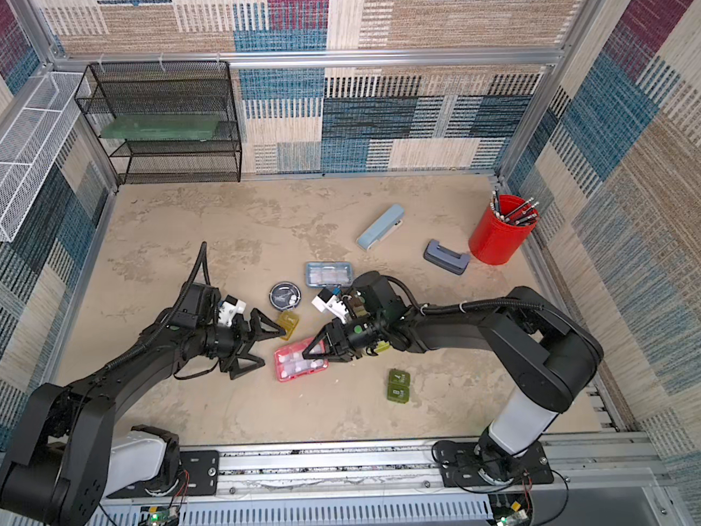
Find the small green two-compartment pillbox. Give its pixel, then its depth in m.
(397, 390), 0.821 m
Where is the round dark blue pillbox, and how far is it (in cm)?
(284, 296), 97.2 cm
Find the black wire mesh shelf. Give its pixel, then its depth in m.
(168, 122), 1.100 m
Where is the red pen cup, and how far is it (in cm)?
(507, 225), 91.7 cm
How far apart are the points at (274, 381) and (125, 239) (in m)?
0.563
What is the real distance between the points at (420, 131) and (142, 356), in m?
0.938
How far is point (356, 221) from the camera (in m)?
1.158
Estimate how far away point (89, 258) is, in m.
1.119
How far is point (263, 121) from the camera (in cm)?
113.2
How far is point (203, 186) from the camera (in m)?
1.222
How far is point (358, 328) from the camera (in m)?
0.785
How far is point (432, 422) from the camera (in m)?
0.812
